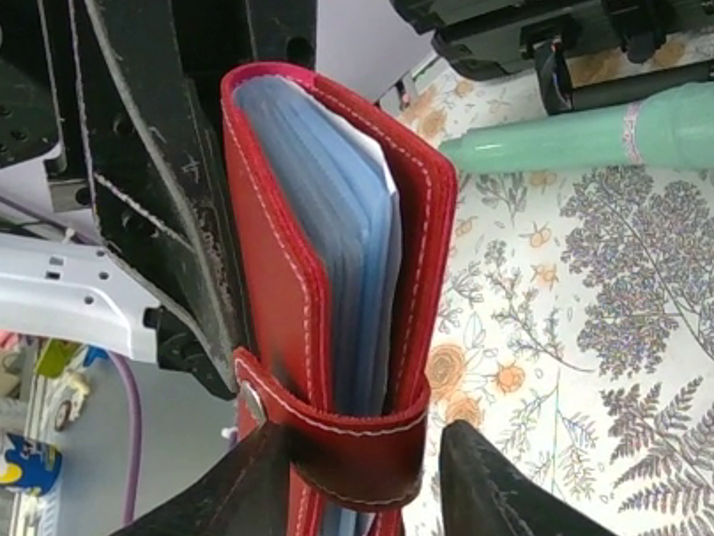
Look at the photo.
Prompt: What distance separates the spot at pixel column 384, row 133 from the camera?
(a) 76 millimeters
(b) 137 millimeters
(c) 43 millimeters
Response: b

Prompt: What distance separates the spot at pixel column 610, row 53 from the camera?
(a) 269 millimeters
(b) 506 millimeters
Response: b

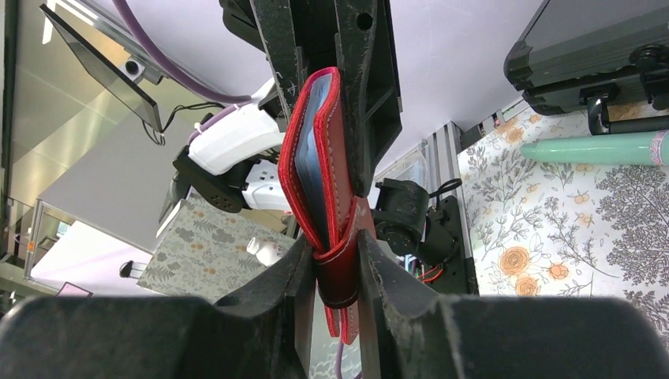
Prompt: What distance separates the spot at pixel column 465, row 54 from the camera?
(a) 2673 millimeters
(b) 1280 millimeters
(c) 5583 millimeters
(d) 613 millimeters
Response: d

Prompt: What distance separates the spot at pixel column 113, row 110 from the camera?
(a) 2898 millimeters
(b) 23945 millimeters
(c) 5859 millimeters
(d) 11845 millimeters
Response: a

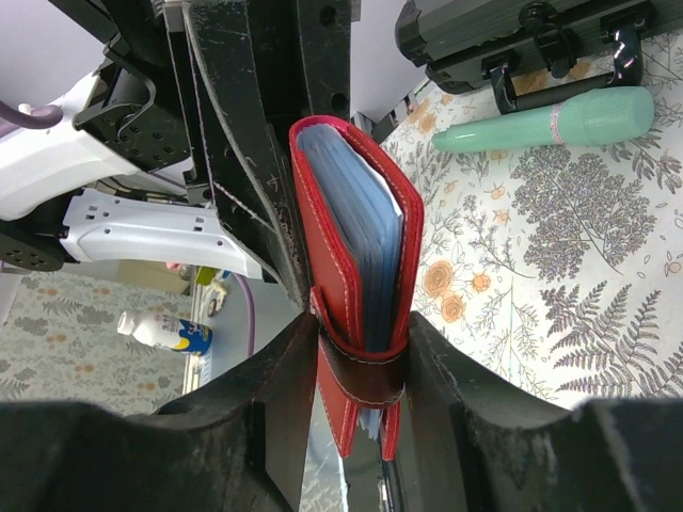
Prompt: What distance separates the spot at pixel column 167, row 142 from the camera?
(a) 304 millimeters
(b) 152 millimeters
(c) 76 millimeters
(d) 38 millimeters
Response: a

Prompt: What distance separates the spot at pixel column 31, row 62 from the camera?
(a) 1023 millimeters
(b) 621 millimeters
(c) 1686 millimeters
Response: b

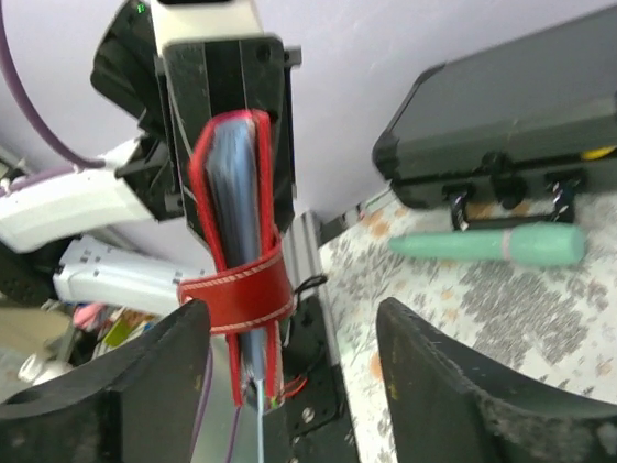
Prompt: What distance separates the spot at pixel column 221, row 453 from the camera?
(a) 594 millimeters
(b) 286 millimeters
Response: a

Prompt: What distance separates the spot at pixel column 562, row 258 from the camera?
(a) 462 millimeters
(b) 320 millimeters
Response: a

